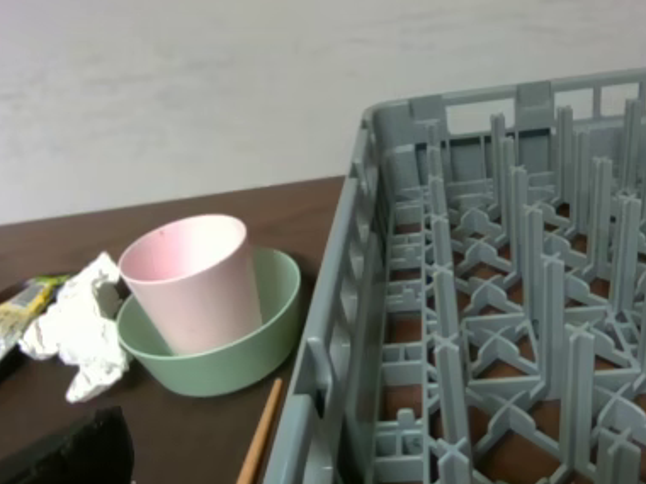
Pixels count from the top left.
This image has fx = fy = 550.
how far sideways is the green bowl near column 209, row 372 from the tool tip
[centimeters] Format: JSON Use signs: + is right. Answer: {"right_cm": -10.5}
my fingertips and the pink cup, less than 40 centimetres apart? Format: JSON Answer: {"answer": true}
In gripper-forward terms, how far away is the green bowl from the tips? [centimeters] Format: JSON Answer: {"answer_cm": 18.5}
